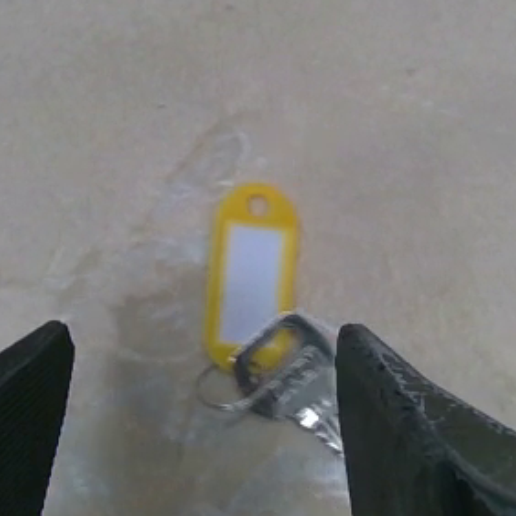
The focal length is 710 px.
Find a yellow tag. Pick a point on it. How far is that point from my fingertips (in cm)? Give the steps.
Where the fingertips would meet: pixel (204, 342), depth ≈ 14.8 cm
Yellow tag: pixel (257, 224), depth ≈ 18.5 cm
Ahead = object depth − fingertip depth = 18.5 − 14.8 = 3.7 cm
Right of the fingertips ≈ 1.2 cm
Down from the fingertips ≈ -2.4 cm
Total distance = √(ahead² + right² + down²) = √(3.7² + 1.2² + (-2.4)²) = 4.6 cm
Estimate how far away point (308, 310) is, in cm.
18.3
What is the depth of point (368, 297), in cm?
18.6
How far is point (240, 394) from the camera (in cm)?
17.7
